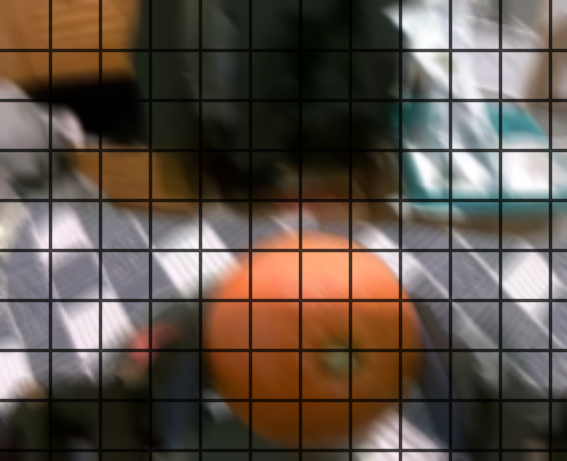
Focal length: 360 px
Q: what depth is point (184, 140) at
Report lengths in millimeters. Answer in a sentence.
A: The depth is 628 mm.
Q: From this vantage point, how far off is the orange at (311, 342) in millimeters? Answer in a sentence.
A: The orange at (311, 342) sits about 80 mm away.
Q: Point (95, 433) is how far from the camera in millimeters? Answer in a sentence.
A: The depth is 56 mm.
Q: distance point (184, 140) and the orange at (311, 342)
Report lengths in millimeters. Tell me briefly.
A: Estimated: 608 mm.
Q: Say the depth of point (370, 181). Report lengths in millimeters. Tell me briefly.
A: About 756 mm.
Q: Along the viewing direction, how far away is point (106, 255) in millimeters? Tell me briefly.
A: Roughly 420 mm from the viewpoint.
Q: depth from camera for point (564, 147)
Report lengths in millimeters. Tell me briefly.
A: Depth: 467 mm.
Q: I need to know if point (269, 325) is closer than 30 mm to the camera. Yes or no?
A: No.
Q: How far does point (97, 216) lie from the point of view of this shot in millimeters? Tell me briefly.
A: Roughly 442 mm from the viewpoint.
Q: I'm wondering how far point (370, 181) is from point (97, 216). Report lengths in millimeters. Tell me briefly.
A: Approximately 546 mm.
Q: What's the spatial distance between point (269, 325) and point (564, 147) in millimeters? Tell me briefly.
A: Somewhere around 633 mm.
